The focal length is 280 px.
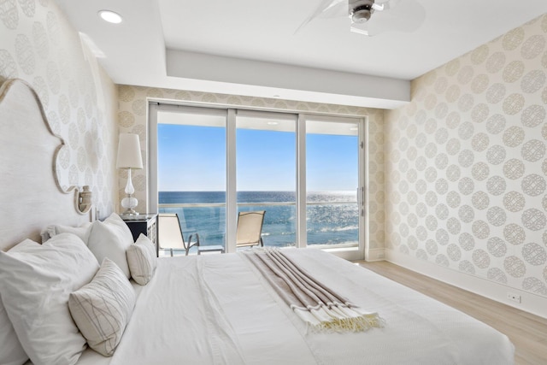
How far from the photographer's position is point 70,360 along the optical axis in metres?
0.97

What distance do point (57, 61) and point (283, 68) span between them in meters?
2.31

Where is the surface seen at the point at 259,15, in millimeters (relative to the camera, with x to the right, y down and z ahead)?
(-125, -1477, 2510)

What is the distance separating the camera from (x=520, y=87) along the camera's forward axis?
8.93ft

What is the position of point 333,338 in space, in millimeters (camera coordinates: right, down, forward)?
(242, 624, 1137)

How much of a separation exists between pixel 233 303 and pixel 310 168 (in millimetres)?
3227

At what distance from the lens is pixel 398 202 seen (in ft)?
14.3

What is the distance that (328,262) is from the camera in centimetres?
220

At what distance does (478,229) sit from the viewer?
3.14m

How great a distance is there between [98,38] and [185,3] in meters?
0.77

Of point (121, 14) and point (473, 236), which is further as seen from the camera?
point (473, 236)

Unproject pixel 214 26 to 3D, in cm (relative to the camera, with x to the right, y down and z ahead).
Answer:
(-55, -147, 266)

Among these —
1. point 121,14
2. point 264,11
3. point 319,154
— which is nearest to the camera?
point 121,14

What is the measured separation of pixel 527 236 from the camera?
2.67m

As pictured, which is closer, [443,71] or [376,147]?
[443,71]

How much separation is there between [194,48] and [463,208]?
356 centimetres

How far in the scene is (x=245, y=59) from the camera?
335 centimetres

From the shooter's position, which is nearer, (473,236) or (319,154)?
(473,236)

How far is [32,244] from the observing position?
1.27 m

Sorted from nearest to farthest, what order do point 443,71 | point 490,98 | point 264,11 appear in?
point 264,11 → point 490,98 → point 443,71

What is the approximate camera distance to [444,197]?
11.7ft

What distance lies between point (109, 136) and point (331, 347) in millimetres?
3140

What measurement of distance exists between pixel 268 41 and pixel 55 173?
7.42ft
